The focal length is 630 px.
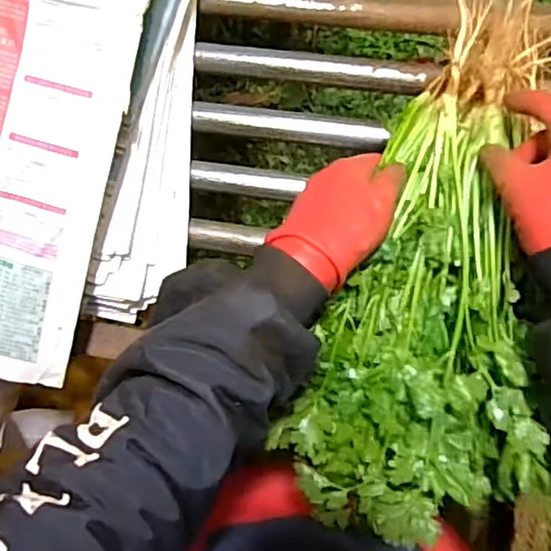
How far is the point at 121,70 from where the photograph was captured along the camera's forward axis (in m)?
0.40

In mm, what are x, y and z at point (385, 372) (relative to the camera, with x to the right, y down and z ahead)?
(70, 61, 434)

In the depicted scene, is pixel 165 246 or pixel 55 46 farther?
pixel 165 246

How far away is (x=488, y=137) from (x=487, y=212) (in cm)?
5.2

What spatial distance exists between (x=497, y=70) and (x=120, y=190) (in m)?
0.28

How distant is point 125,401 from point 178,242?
0.545 feet

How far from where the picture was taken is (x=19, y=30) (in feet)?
1.31

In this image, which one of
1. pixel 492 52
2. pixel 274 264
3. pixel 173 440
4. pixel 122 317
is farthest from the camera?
pixel 122 317

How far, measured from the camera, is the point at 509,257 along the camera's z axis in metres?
0.42

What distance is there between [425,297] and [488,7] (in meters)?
0.21

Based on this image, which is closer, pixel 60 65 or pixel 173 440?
pixel 173 440

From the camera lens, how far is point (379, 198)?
0.41 m

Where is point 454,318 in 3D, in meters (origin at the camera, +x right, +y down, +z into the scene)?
(0.114, 0.025, 0.427)

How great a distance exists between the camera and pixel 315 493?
449 mm

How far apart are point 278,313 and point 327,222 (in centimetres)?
7.1

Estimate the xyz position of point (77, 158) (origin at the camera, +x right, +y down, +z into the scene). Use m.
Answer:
(-0.137, -0.081, 0.411)

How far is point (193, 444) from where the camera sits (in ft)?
1.11

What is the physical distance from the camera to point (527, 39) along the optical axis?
0.47 m

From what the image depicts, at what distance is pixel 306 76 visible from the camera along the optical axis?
0.48 metres

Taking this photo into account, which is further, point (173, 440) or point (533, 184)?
point (533, 184)

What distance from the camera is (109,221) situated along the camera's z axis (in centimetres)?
45.5

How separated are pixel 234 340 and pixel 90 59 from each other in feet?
0.70

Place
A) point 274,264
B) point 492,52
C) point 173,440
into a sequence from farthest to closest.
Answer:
1. point 492,52
2. point 274,264
3. point 173,440
